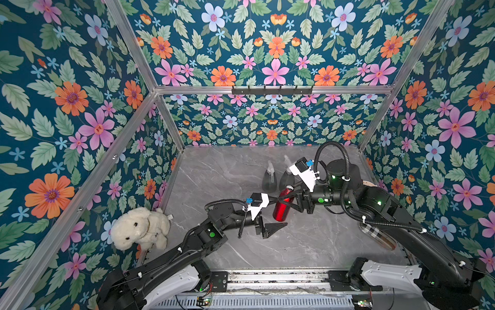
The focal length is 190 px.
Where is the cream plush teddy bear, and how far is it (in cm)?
(138, 226), 73.5 cm
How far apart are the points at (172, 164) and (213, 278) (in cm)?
72.7
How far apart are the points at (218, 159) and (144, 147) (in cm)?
40.2
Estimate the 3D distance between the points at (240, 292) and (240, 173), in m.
0.587
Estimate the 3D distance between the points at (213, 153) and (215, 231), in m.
0.716
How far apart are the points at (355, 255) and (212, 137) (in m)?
0.997
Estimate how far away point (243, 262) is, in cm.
80.4
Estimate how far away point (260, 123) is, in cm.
113.6
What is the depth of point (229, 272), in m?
0.784
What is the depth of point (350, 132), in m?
1.189
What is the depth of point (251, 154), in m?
1.210
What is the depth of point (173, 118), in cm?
110.3
